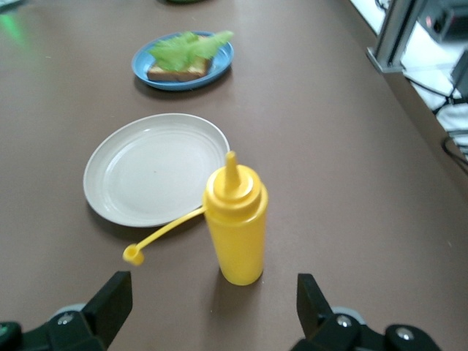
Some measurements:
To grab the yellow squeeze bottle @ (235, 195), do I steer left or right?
right
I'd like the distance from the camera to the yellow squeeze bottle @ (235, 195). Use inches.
7.1
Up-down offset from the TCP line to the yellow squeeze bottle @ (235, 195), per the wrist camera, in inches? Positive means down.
-1.8
